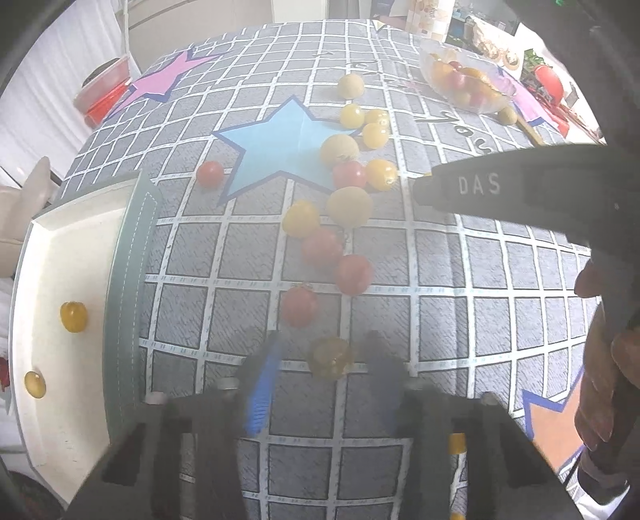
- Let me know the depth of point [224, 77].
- I'd say 22.3 centimeters.
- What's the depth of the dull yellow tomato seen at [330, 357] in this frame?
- The depth is 11.0 centimeters.
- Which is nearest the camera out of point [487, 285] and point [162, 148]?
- Point [487, 285], it seems.
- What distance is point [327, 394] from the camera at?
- Depth: 12.0 centimeters.
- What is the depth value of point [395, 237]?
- The depth is 14.8 centimeters.
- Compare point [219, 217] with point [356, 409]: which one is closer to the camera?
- Point [356, 409] is closer to the camera.
